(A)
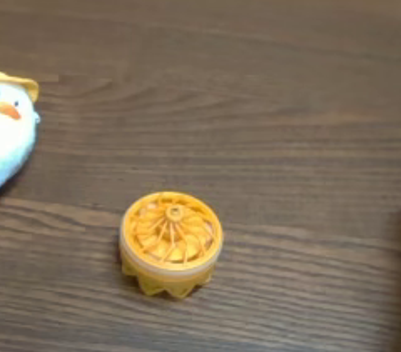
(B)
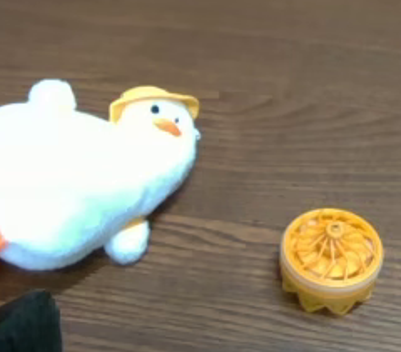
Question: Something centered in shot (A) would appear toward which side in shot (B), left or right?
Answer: Right

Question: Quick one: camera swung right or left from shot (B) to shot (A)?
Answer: Right

